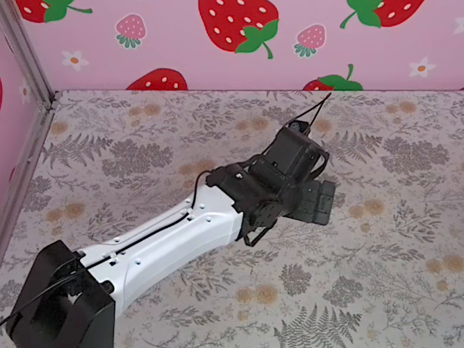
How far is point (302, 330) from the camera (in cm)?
87.4
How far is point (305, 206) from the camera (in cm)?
75.9
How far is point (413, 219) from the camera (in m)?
1.016
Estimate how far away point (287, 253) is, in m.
0.972
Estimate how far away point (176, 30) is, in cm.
113.7
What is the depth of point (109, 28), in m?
1.129
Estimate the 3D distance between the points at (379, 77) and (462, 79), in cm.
21.0
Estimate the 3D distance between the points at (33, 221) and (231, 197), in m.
0.614
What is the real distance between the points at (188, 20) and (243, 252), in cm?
51.6
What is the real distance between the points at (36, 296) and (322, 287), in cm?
56.9
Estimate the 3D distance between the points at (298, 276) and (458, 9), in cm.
66.6
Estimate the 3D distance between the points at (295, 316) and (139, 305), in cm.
27.7
